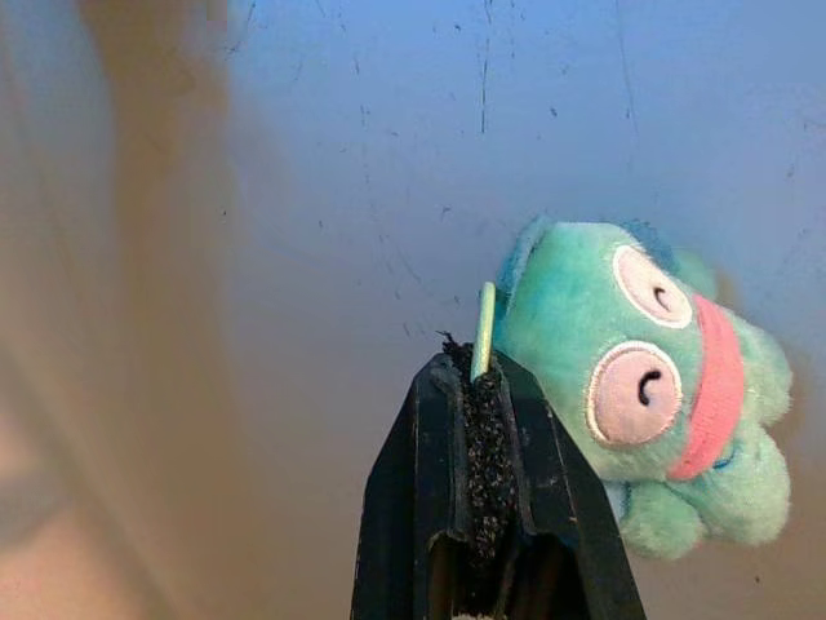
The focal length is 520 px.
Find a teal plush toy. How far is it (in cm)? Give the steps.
Pixel: (666, 388)
Edge pixels: (554, 223), (767, 541)
Apparent size = sqrt((767 - 554)**2 + (541 - 223)**2) = 383 px
Physical size ~ 8.9 cm
Distance = focal length * physical size / apparent size = 520 * 8.9 / 383 = 12.1 cm
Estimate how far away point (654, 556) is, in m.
0.13
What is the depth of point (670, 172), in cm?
15.5
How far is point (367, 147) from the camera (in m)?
0.21
